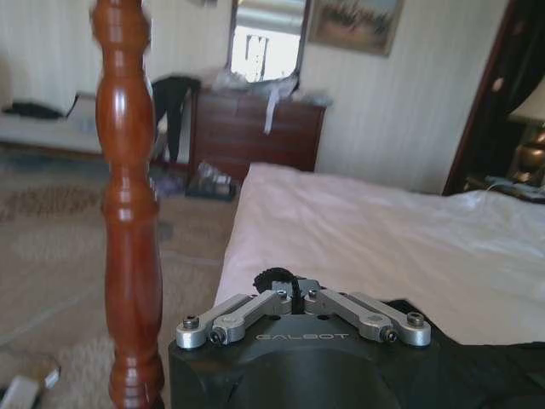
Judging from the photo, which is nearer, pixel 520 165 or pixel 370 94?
pixel 520 165

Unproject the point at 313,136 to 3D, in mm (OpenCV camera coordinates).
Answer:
(354, -651, 3028)

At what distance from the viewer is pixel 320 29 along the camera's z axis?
313.6cm

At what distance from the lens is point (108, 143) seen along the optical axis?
1.534 ft

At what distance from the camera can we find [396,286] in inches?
30.96

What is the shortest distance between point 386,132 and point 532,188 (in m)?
1.576

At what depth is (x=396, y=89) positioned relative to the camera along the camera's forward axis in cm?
335.7

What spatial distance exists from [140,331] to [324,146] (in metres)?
3.173

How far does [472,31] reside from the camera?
3.183 meters

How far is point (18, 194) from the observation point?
2.411 metres

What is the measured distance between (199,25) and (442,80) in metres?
2.422

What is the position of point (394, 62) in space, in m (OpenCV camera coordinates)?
(1.176, -1.432, 3.267)

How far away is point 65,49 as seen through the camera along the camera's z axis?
315.5cm

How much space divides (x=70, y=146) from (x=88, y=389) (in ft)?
7.373

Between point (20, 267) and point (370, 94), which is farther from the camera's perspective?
point (370, 94)

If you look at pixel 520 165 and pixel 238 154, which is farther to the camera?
pixel 238 154

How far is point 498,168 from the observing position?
3.474 metres
